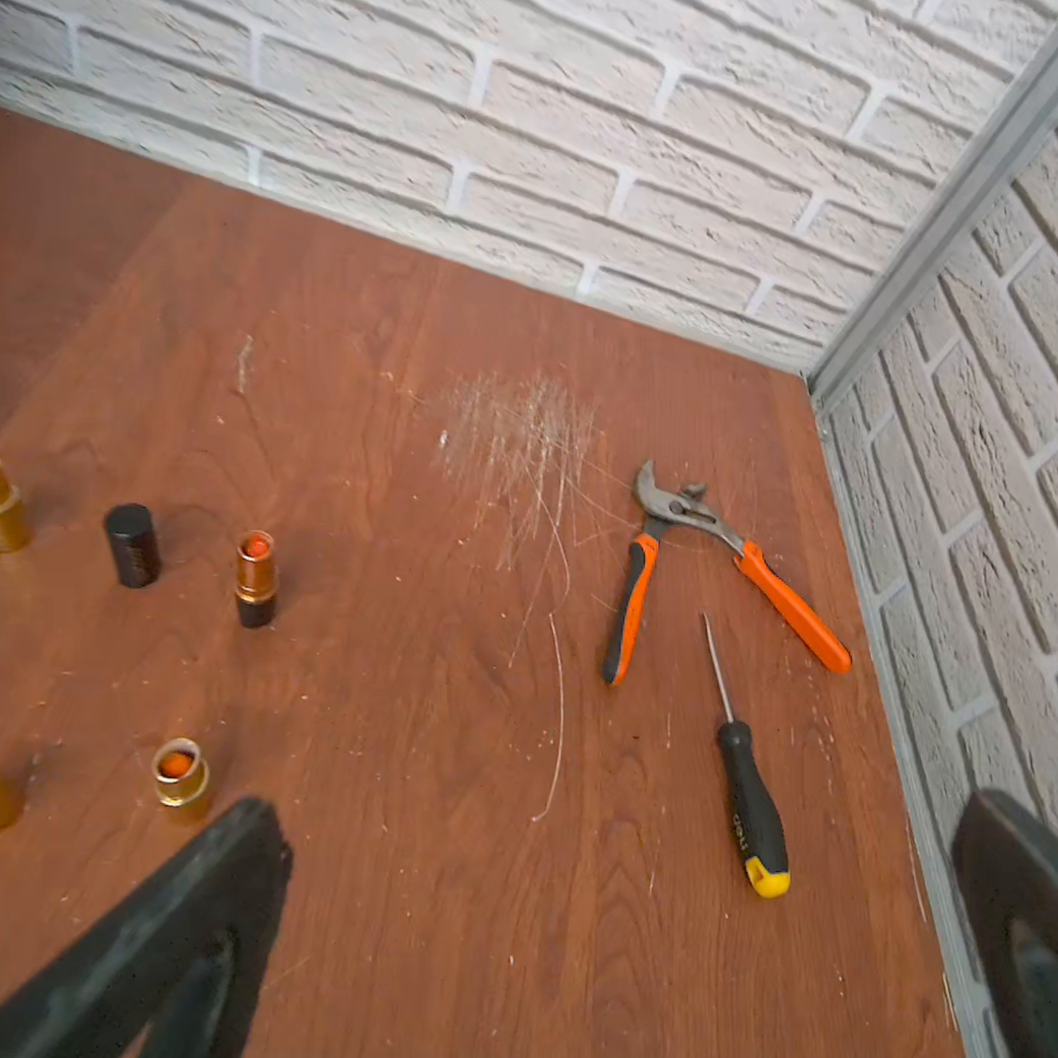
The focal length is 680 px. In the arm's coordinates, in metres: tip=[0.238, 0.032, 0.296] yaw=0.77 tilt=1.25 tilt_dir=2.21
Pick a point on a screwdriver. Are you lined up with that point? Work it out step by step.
Screwdriver: pixel (757, 823)
Going straight down, the gripper lands at: (380, 1045)
Gap right in the image ≈ 0.184 m
Gap up in the image ≈ 0.098 m
Image right, in the arm's axes = (cos(yaw), sin(yaw)) = (cos(0.77), sin(0.77)) = (0.718, 0.696)
Image up, in the arm's axes = (-sin(yaw), cos(yaw)) = (-0.696, 0.718)
Move = gap right · image right + gap up · image up = 0.184 · (0.718, 0.696) + 0.098 · (-0.696, 0.718) = (0.064, 0.198) m
New position = tip + move = (0.238, 0.032) + (0.064, 0.198) = (0.302, 0.230) m
Distance to move = √(0.064² + 0.198²) = 0.208 m
Lined up (within 0.02 m)? 0.208 ≥ 0.02, so no
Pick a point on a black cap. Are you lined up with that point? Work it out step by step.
Black cap: pixel (128, 523)
Going straight down, the gripper lands at: (380, 1045)
Gap right in the image ≈ -0.174 m
Gap up in the image ≈ 0.178 m
Image right, in the arm's axes = (cos(yaw), sin(yaw)) = (cos(0.77), sin(0.77)) = (0.718, 0.696)
Image up, in the arm's axes = (-sin(yaw), cos(yaw)) = (-0.696, 0.718)
Move = gap right · image right + gap up · image up = -0.174 · (0.718, 0.696) + 0.178 · (-0.696, 0.718) = (-0.249, 0.007) m
New position = tip + move = (0.238, 0.032) + (-0.249, 0.007) = (-0.011, 0.039) m
Distance to move = √((-0.249)² + 0.007²) = 0.249 m
Lined up (within 0.02 m)? 0.249 ≥ 0.02, so no
